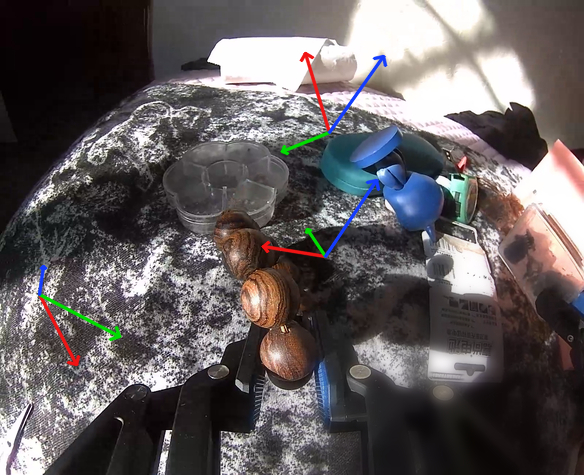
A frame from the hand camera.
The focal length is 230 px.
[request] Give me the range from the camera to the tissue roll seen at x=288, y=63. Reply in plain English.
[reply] That's 33.3 cm.
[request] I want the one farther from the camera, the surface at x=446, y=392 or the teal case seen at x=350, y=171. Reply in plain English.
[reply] The teal case seen at x=350, y=171 is deeper.
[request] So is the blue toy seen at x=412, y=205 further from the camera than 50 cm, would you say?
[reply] no
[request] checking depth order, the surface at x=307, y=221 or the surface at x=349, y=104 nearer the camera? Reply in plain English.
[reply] The surface at x=307, y=221, it seems.
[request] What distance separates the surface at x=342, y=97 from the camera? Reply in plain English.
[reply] 37.8 cm from the camera.
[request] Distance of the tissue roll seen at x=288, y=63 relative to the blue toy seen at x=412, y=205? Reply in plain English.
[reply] About 29.5 cm apart.
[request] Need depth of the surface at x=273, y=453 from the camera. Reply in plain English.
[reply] Roughly 11.2 cm from the viewpoint.
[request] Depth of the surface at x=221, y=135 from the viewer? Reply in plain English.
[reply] That's 26.2 cm.
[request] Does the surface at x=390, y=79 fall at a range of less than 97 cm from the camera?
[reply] yes
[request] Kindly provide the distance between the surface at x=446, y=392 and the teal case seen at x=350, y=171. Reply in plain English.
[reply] My estimate is 19.0 cm.
